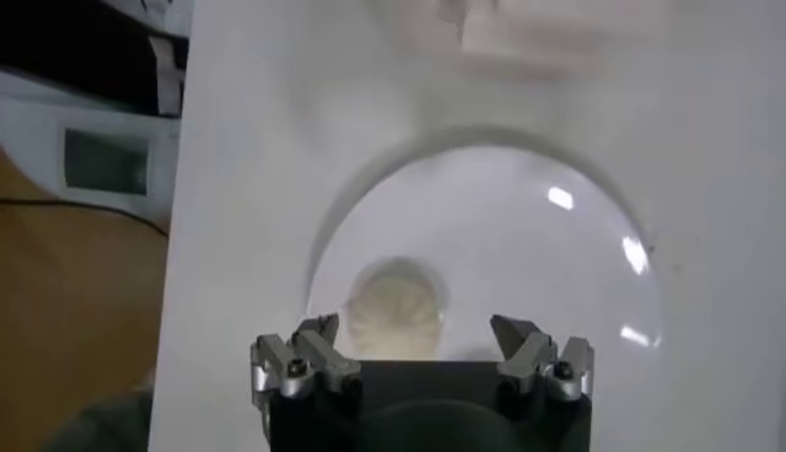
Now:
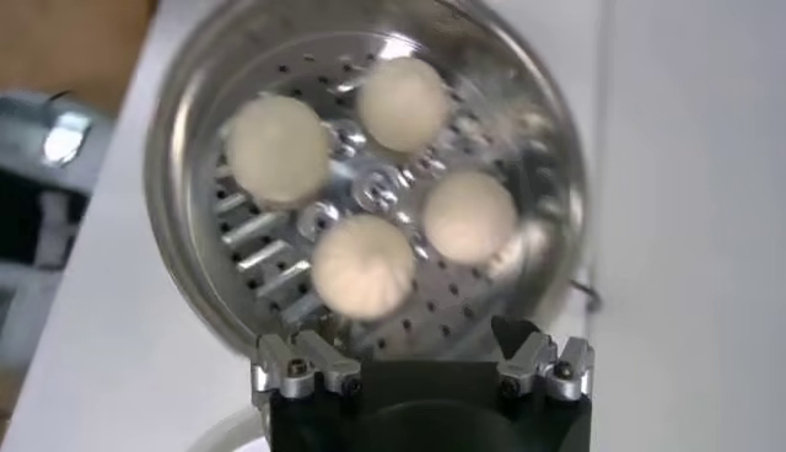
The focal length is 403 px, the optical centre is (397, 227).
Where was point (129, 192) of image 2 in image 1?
out of view
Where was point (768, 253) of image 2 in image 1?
out of view
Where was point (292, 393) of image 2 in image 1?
on the gripper
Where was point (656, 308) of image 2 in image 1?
out of view
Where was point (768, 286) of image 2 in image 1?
out of view
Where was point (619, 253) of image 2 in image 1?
out of view
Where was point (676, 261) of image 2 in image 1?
out of view
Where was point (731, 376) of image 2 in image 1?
out of view
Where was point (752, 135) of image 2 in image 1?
out of view
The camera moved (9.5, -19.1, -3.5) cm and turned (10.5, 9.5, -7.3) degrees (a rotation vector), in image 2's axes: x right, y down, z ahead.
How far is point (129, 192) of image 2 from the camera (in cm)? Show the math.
Match in image 1: out of view, so can't triangulate
Estimated depth: about 40.6 cm
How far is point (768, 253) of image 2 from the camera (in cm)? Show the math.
Match in image 1: out of view, so can't triangulate
Estimated depth: about 47.4 cm
